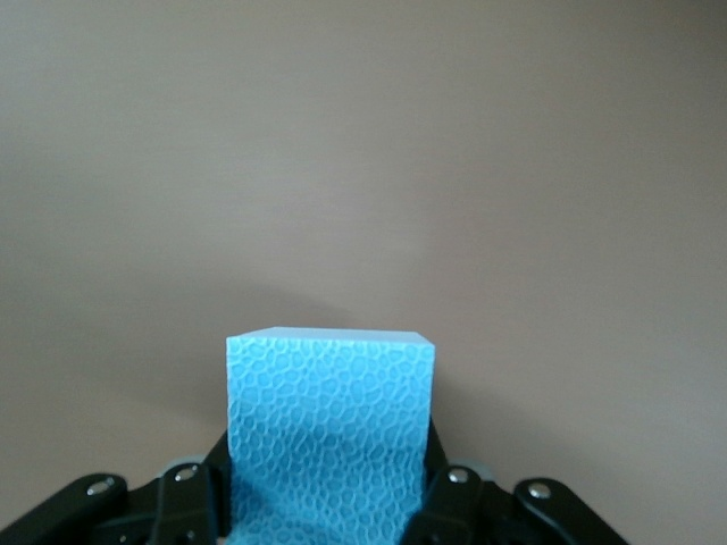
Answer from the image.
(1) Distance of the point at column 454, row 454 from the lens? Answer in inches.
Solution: ~8.6 inches.
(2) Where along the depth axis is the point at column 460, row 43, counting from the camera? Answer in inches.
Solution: ~9.4 inches.
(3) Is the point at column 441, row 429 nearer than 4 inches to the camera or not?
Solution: No.
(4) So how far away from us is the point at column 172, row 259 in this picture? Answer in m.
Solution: ~0.226 metres.
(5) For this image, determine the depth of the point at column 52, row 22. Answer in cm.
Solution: ~23.4 centimetres.
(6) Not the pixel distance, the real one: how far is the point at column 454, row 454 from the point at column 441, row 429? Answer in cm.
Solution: ~1.4 centimetres.
